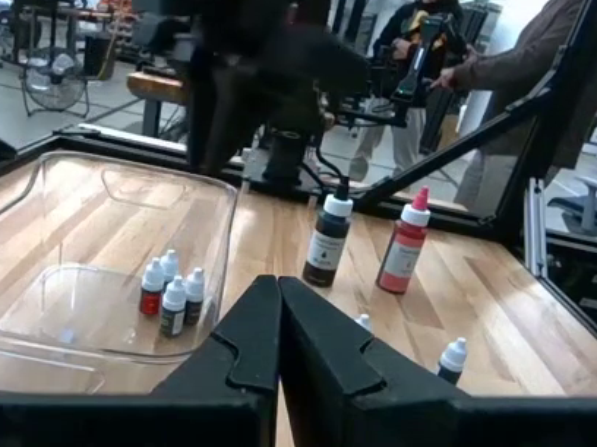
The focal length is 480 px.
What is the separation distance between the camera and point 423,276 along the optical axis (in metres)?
0.60

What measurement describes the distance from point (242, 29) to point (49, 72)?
12.103 ft

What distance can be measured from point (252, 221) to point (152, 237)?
153mm

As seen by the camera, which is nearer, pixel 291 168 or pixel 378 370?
pixel 378 370

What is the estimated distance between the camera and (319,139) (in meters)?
0.75

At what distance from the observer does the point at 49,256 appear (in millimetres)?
432

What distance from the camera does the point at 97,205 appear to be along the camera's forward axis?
0.57 metres

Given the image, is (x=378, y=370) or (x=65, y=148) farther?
(x=65, y=148)

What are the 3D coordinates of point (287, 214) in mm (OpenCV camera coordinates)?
(-18, -14, 697)

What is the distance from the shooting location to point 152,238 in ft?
1.71

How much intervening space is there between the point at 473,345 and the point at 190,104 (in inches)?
13.66

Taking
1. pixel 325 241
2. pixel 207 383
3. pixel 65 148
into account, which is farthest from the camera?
pixel 65 148

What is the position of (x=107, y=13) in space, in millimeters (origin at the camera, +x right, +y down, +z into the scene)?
(-1454, -1602, 3432)

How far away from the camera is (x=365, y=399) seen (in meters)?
0.06

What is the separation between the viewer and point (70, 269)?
16.56 inches

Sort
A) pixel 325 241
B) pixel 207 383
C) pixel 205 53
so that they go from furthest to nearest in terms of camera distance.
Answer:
pixel 325 241 → pixel 205 53 → pixel 207 383

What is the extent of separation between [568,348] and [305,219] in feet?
1.12

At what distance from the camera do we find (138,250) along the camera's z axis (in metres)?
0.49

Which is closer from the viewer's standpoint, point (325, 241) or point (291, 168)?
point (325, 241)

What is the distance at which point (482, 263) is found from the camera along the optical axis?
68.6cm

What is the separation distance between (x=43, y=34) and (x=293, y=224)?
12.206ft

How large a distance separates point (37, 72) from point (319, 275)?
364.1 centimetres

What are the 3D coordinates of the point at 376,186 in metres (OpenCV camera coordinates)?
(0.121, -0.059, 0.769)
